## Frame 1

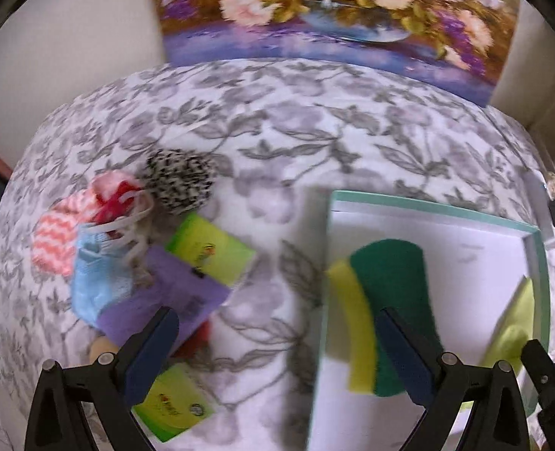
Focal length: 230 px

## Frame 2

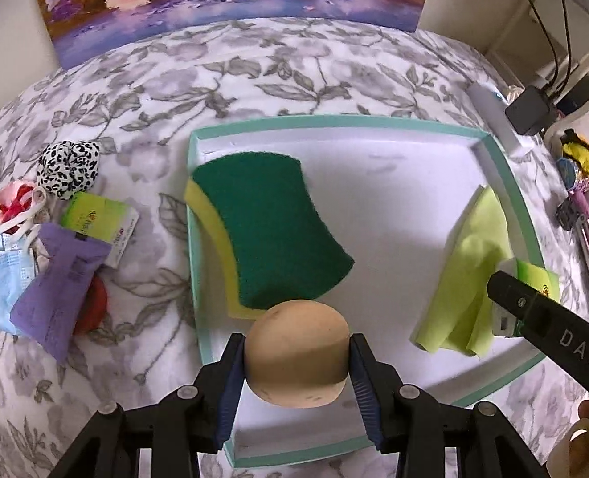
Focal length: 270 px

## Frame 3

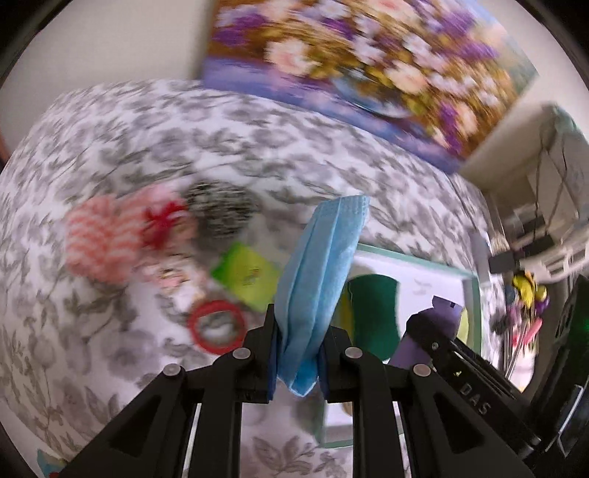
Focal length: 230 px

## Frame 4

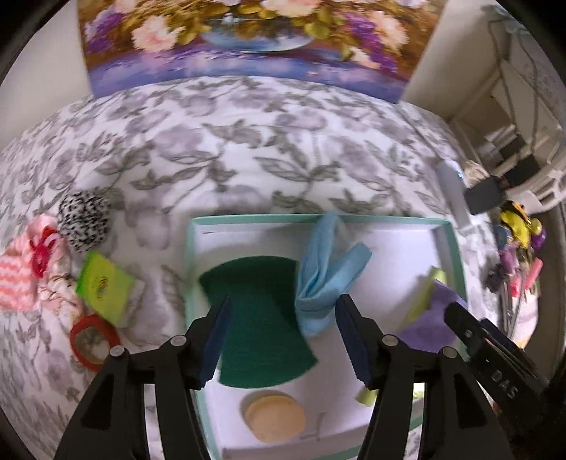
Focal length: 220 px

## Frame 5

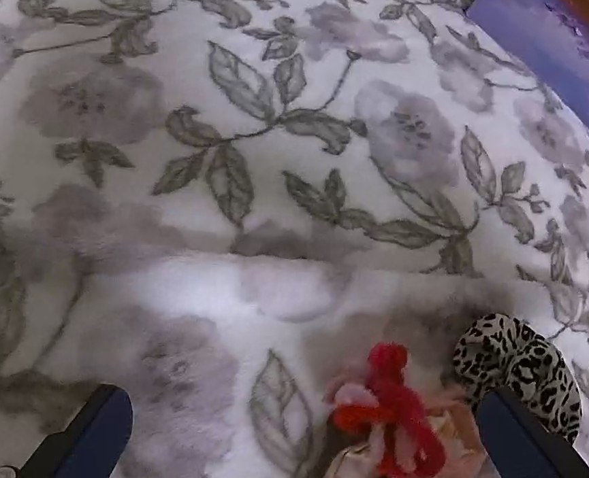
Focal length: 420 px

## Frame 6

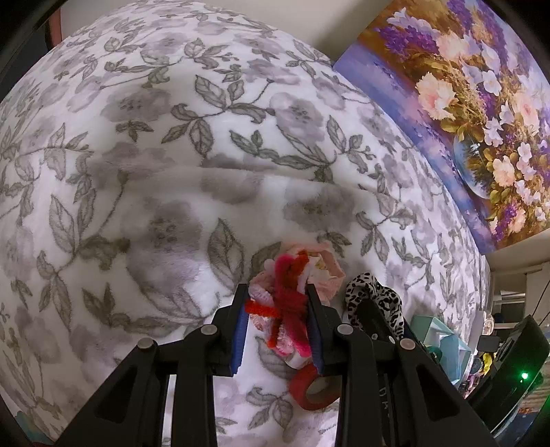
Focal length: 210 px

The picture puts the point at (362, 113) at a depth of 9.4 inches.
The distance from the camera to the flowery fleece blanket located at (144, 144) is 5.4 inches.
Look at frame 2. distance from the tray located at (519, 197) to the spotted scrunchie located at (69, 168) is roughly 16.1 inches
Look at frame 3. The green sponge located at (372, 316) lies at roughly 8.6 inches from the camera.
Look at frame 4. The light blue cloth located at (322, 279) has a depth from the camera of 4.9 inches.
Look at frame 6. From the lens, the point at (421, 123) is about 9.8 inches away.
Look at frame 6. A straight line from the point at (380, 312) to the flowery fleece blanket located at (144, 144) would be 9.0 inches long.
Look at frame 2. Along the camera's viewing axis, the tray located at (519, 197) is 7.9 inches out.
